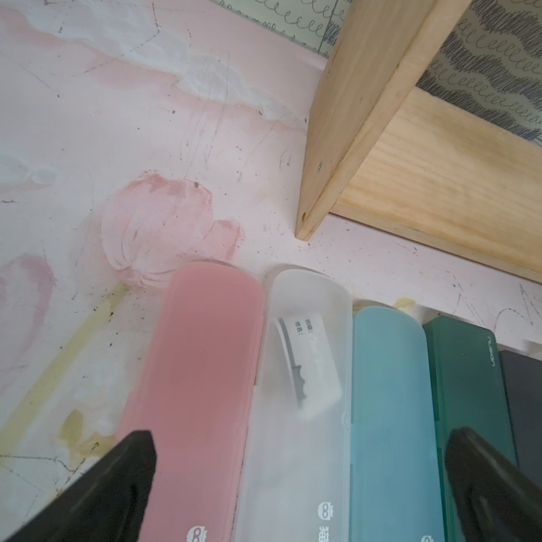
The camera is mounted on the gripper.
### Is the pink case at 191,396 sitting left or right of the fingertips?
Left!

### Euclidean distance, fingertips → the dark green case at 462,348? Give it in mm.
My estimate: 250 mm.

### how far r the fingers from the light blue case at 394,471
Give it in mm.
Close to 181 mm.

### Along the gripper's axis, how far is the pink case at 191,396 ahead of the jaws? Give it in mm.
Around 87 mm forward.

